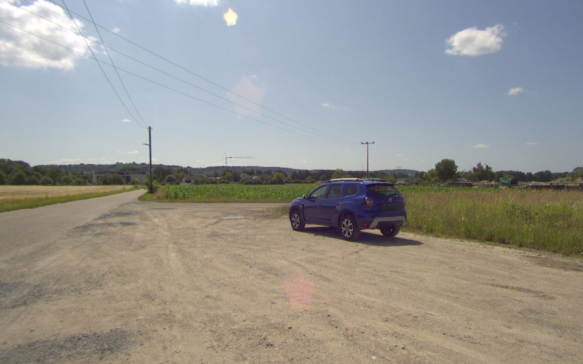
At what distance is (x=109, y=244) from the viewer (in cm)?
802

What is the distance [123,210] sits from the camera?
55.9 ft

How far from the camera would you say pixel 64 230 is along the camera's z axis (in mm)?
10446

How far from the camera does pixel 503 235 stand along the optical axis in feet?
31.3

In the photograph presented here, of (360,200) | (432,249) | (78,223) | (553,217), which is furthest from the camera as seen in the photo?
(78,223)

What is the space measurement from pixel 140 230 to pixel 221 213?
5585mm

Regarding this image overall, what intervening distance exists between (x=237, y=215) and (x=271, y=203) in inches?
307

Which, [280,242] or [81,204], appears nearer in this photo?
[280,242]

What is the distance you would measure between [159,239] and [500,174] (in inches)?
2896

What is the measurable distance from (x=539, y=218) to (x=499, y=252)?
317 cm

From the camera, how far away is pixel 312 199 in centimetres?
1087

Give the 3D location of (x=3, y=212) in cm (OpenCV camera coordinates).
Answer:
(-1290, 133, 1506)

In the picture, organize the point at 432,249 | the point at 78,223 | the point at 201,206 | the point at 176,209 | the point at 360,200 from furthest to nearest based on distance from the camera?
the point at 201,206
the point at 176,209
the point at 78,223
the point at 360,200
the point at 432,249

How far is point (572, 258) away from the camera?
288 inches

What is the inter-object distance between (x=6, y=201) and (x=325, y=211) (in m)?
20.8

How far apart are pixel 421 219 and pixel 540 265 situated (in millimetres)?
4955

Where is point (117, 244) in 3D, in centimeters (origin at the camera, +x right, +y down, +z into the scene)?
(-412, 143, 799)

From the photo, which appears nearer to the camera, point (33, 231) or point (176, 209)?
point (33, 231)

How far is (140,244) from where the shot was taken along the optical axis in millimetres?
8285

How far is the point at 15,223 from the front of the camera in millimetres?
11420

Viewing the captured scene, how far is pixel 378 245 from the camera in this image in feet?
26.8

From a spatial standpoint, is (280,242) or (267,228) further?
(267,228)

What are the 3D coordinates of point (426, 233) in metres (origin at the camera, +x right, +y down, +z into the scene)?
(4.04, 1.49, 10.27)
